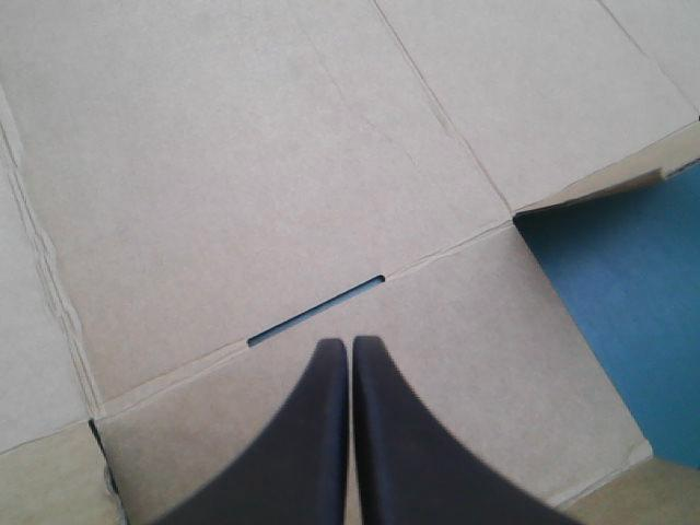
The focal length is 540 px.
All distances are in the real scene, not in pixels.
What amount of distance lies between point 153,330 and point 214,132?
0.090m

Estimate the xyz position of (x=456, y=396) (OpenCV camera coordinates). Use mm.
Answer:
(44, 64, 214)

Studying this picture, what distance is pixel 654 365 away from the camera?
223 mm

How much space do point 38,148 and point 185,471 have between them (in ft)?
0.487

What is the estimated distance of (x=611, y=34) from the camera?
0.900 ft

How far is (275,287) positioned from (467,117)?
0.392 ft

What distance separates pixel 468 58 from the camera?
0.264 metres

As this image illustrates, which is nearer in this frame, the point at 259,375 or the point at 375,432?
the point at 375,432

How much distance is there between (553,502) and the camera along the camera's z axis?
205 mm

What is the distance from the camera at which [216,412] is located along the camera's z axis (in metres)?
0.206

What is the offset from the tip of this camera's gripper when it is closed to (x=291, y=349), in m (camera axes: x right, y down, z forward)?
(-0.023, 0.014, 0.096)

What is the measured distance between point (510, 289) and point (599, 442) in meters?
0.067

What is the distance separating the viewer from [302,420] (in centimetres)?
8.3

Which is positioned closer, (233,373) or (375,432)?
(375,432)

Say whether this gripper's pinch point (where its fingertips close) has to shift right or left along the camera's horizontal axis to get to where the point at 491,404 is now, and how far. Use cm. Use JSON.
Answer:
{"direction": "right", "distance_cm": 5.6}

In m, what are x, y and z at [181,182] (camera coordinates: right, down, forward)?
(-0.071, -0.023, 0.234)

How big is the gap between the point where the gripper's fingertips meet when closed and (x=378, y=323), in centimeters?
10.2

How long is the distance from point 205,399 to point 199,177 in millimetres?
93

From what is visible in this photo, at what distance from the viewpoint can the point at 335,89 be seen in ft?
0.833

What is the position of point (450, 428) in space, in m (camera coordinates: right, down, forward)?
(0.040, 0.075, 0.210)

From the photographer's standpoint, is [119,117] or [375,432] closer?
[375,432]

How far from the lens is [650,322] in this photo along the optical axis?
0.750 ft

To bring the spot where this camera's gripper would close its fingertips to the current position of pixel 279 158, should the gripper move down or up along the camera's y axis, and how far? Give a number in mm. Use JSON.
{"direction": "up", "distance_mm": 66}

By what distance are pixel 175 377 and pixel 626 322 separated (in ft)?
0.605

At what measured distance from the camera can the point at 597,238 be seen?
0.784 ft
